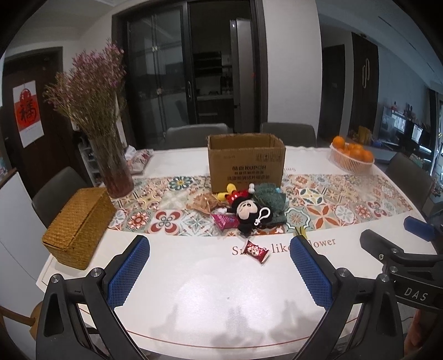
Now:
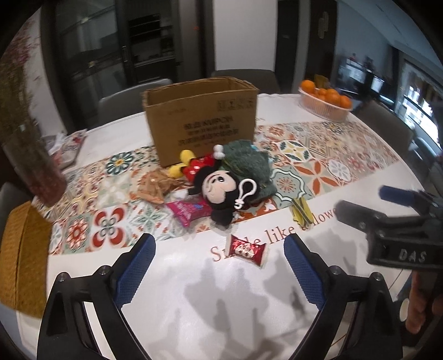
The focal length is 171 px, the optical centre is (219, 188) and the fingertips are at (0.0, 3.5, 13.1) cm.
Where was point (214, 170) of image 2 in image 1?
[246, 199]
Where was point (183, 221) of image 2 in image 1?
[219, 227]
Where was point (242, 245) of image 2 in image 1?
[253, 247]
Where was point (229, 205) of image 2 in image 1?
[250, 222]
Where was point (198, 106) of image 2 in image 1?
[243, 155]
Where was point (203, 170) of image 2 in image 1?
[239, 198]
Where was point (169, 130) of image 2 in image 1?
[221, 169]
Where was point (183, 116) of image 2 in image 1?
[233, 161]
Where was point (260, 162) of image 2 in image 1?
[278, 199]
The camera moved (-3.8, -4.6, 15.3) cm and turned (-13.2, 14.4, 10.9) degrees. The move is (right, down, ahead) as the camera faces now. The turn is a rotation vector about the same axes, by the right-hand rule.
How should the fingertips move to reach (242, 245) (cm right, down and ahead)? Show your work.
In image 1: (253, 247)
Lens distortion: small
Without the rotation = (253, 247) rotated by (13.2, -14.4, -10.9) degrees = (215, 202)
Shift in y = 202 − 245 = -43 px
Pixels from centre = 202 − 188 = 14 px
Depth = (focal length × move down − pixels from centre × move ahead) / shift = (171 × (-4.6) − 14 × 15.3) / (-43) = (-786.6 − 214.2) / (-43) = -1000.8 / (-43) = 23.3 cm
Right of the camera ≈ 3.4 cm
Down from the camera ≈ 8.2 cm
Offset = (right, down, depth) − fingertips = (3.4, 8.2, 23.3) − (0.0, 3.5, 13.1) = (3.4, 4.7, 10.2) cm
Would closing now pinch that exact spot? no
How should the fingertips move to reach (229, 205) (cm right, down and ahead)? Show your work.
In image 1: (250, 222)
Lens distortion: small
Without the rotation = (250, 222) rotated by (13.2, -14.4, -10.9) degrees = (209, 180)
Shift in y = 180 − 205 = -25 px
Pixels from centre = 180 − 188 = -8 px
Depth = (focal length × move down − pixels from centre × move ahead) / shift = (171 × (-4.6) − (-8) × 15.3) / (-25) = (-786.6 − (-122.4)) / (-25) = -664.2 / (-25) = 26.6 cm
Right of the camera = (x − centre x) × depth / focal length = (229 − 219) × 26.6 / 171 = 1.6 cm
Down from the camera = (y − centre y) × depth / focal length = (205 − 188) × 26.6 / 171 = 2.6 cm
Offset = (right, down, depth) − fingertips = (1.6, 2.6, 26.6) − (0.0, 3.5, 13.1) = (1.6, -0.9, 13.5) cm
Would closing now pinch that exact spot? no
